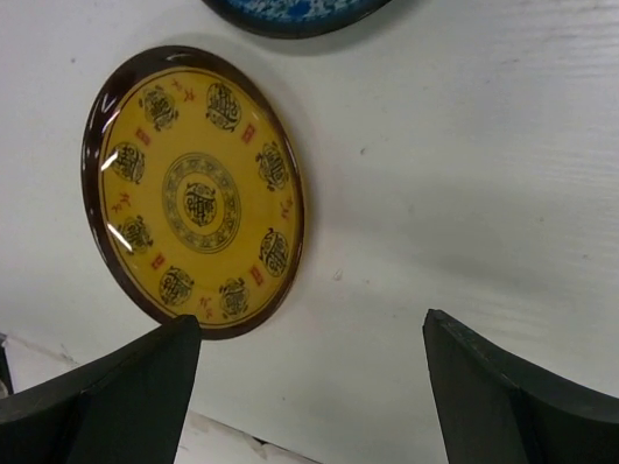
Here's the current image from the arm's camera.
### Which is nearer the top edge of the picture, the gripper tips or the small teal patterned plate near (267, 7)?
The small teal patterned plate near (267, 7).

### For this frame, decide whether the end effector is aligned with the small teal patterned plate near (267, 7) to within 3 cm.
No.

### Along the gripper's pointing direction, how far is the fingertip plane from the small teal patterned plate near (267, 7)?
Approx. 12.5 cm.

